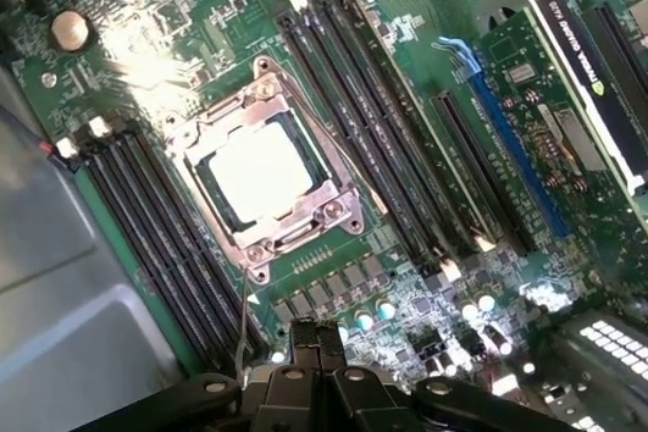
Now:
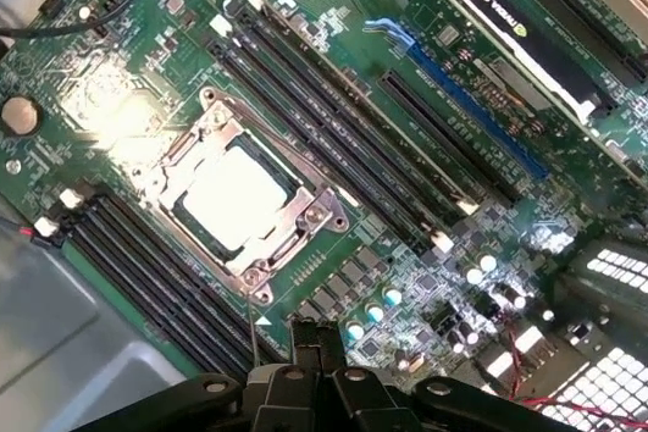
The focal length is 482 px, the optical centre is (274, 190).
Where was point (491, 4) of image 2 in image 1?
[578, 54]
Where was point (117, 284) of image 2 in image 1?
[120, 224]
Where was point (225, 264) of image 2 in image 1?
[232, 233]
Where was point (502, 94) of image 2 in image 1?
[555, 145]
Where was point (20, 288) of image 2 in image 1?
[28, 201]
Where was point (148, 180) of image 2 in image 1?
[180, 130]
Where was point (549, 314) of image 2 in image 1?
[530, 367]
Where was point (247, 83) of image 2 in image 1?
[304, 63]
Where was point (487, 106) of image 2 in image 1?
[532, 153]
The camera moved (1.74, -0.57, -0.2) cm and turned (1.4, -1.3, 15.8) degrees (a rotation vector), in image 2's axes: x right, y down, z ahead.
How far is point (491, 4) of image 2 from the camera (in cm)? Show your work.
Same point in image 1: (578, 54)
Lens distortion: small
Without the rotation = (578, 54) rotated by (-1.4, 1.3, -15.8) degrees = (543, -15)
Disparity in x = 543 - 491 = 52 px
Pixels from centre = 543 - 274 = 269 px
Depth = (focal length × move right - pixels from centre × move ahead) / disparity = (482 × 1.74 - 269 × (-0.2)) / 52 = (838.68 - (-53.8)) / 52 = 892.48 / 52 = 17.2 cm
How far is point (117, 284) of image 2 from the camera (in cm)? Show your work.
Same point in image 1: (120, 224)
Lens distortion: small
Without the rotation = (120, 224) rotated by (-1.4, 1.3, -15.8) degrees = (148, 274)
Disparity in x = 148 - 117 = 31 px
Pixels from centre = 148 - 274 = -126 px
Depth = (focal length × move right - pixels from centre × move ahead) / disparity = (482 × 1.74 - (-126) × (-0.2)) / 31 = (838.68 - 25.2) / 31 = 813.48 / 31 = 26.2 cm
